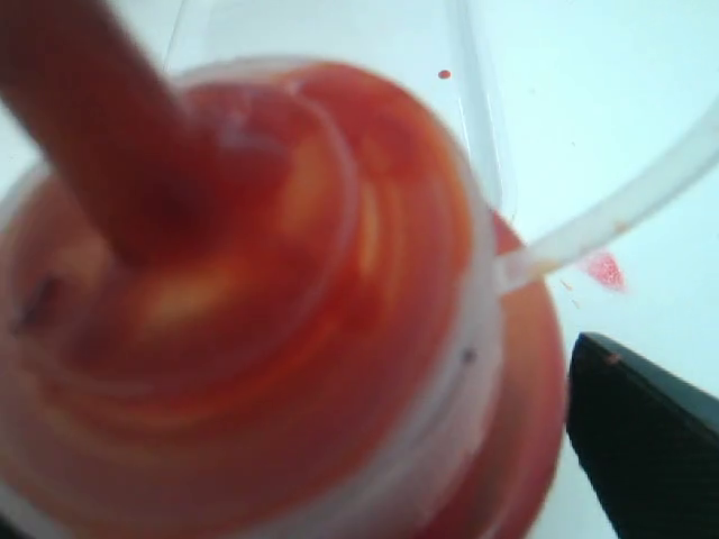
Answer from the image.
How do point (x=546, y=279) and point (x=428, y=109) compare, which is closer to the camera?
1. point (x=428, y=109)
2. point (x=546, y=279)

2

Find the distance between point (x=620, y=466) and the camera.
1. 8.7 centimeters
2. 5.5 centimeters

1

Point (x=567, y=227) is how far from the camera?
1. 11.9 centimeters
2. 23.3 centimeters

2

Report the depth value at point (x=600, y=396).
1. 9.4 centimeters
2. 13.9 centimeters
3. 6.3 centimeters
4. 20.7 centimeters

1

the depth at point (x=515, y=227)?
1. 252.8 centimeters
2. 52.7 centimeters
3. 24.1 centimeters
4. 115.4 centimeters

3

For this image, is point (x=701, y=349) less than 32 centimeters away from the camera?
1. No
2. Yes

2

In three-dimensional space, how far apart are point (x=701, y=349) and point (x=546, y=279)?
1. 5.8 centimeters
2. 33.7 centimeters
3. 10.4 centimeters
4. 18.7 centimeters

1

